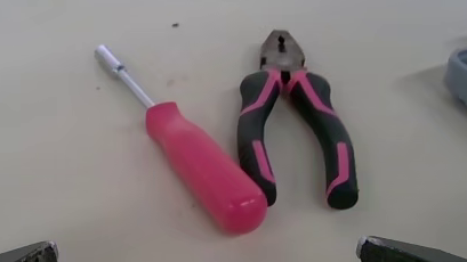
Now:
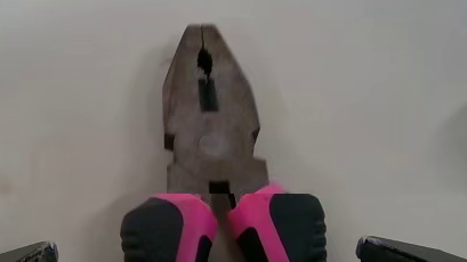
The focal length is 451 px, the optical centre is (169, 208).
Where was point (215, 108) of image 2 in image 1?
[285, 52]
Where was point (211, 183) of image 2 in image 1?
[281, 70]
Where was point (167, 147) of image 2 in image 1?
[260, 63]
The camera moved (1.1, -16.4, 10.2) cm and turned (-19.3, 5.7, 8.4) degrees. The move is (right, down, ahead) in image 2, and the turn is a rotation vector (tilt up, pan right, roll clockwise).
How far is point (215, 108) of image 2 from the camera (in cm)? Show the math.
In image 1: (285, 52)
Lens distortion: small
With the camera's turn undone = (285, 52) rotated by (19.3, -5.7, -8.4) degrees = (216, -159)
Disparity in y = -159 - 108 = -267 px
Pixels from centre = -159 - 208 = -367 px
Depth = (focal length * move down - pixels from centre * move ahead) / disparity = (451 * (-16.4) - (-367) * 10.2) / (-267) = (-7396.4 - (-3743.4)) / (-267) = -3653 / (-267) = 13.7 cm
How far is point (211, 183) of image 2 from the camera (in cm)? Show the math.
In image 1: (281, 70)
Lens distortion: small
With the camera's turn undone = (281, 70) rotated by (19.3, -5.7, -8.4) degrees = (213, -133)
Disparity in y = -133 - 183 = -316 px
Pixels from centre = -133 - 208 = -341 px
Depth = (focal length * move down - pixels from centre * move ahead) / disparity = (451 * (-16.4) - (-341) * 10.2) / (-316) = (-7396.4 - (-3478.2)) / (-316) = -3918.2 / (-316) = 12.4 cm
